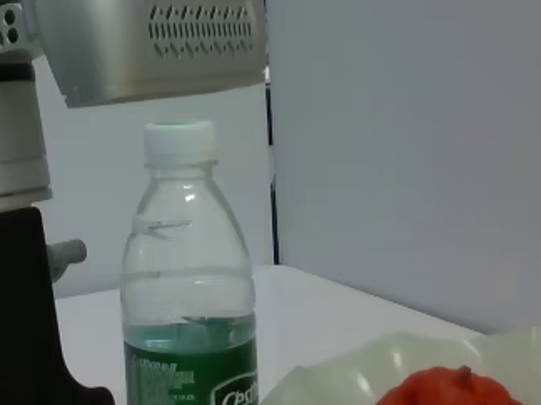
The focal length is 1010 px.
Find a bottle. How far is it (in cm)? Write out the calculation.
Location: (186, 269)
Endpoints: (123, 307), (254, 302)
Span in pixels = √((254 − 123)² + (307 − 302)²) = 131 px
Actual span ≈ 5.8 cm
Distance = focal length × actual span / span in pixels = 1010 × 5.8 / 131 = 44.7 cm
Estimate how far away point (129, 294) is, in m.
0.446
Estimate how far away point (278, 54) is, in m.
0.914
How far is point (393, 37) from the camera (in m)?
0.770
